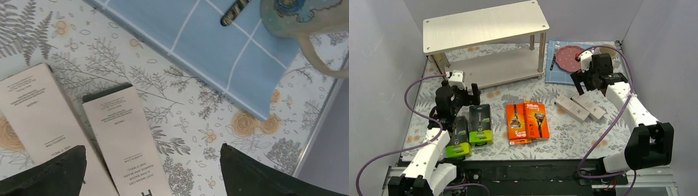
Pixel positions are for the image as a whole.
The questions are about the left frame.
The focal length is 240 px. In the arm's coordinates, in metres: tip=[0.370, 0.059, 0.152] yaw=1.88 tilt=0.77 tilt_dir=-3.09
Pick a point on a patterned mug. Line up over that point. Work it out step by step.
Patterned mug: at (306, 9)
Spot straight below the gripper: (130, 125)
Gap right in the picture ≈ 0.173 m
Gap up in the picture ≈ 0.119 m
Picture right, in the arm's axes = (cos(yaw), sin(yaw)) = (cos(1.88), sin(1.88)) = (-0.304, 0.953)
Picture up, in the arm's axes = (-sin(yaw), cos(yaw)) = (-0.953, -0.304)
Move = gap right × picture right + gap up × picture up = 0.173 × (-0.304, 0.953) + 0.119 × (-0.953, -0.304) = (-0.166, 0.129) m
Goal = tip + move = (0.370, 0.059) + (-0.166, 0.129) = (0.204, 0.188) m
Length of the move = √((-0.166)² + 0.129²) = 0.210 m
Lined up to begin with (within 0.02 m)? 0.210 ≥ 0.02, so no
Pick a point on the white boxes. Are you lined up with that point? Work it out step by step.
White boxes: at (40, 123)
Spot straight below the gripper: (130, 125)
Gap right in the picture ≈ -0.088 m
Gap up in the picture ≈ 0.005 m
Picture right, in the arm's axes = (cos(yaw), sin(yaw)) = (cos(1.88), sin(1.88)) = (-0.304, 0.953)
Picture up, in the arm's axes = (-sin(yaw), cos(yaw)) = (-0.953, -0.304)
Move = gap right × picture right + gap up × picture up = -0.088 × (-0.304, 0.953) + 0.005 × (-0.953, -0.304) = (0.022, -0.085) m
Goal = tip + move = (0.370, 0.059) + (0.022, -0.085) = (0.392, -0.026) m
Length of the move = √(0.022² + (-0.085)²) = 0.088 m
Lined up (within 0.02 m)? 0.088 ≥ 0.02, so no
